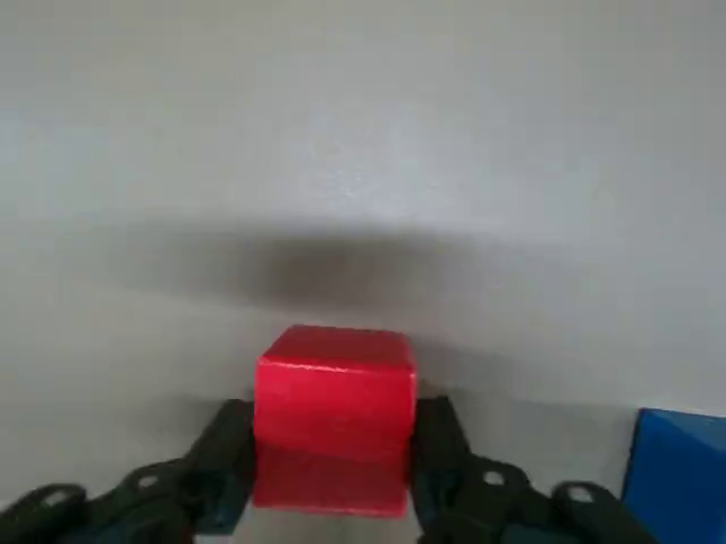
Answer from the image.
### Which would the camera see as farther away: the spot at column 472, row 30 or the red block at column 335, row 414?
The spot at column 472, row 30.

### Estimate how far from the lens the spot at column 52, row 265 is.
17.0 cm.

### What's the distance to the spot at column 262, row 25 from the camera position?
16.1 cm.

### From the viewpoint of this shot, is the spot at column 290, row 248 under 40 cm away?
Yes.

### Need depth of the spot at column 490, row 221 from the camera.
16.9 cm.

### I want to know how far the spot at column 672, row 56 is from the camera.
16.2 cm.

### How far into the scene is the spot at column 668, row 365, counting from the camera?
17.5 cm.

